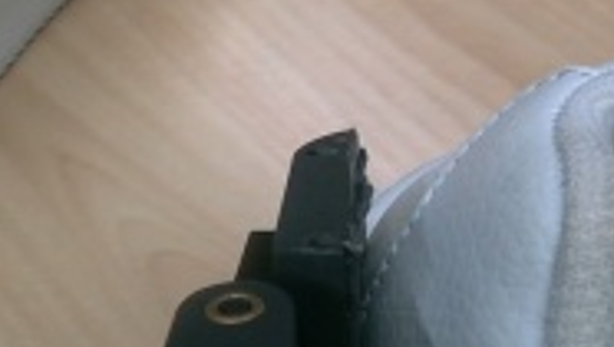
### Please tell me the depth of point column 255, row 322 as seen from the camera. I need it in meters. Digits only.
0.071

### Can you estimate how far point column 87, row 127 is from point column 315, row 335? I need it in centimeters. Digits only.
17.1

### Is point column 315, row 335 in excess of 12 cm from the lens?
No.

